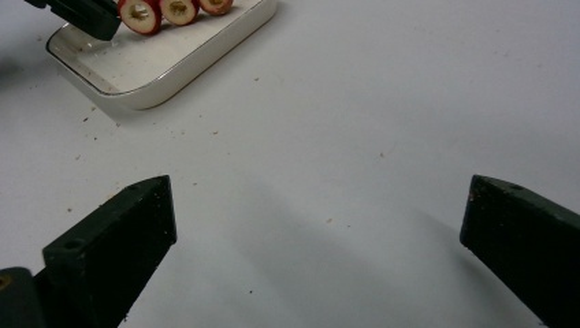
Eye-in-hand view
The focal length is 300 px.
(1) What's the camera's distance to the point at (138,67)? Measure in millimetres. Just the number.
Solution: 211
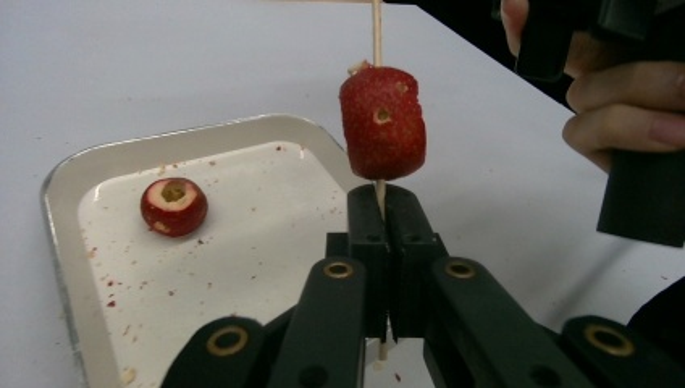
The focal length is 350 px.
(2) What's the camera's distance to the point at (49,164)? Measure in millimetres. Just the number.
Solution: 186
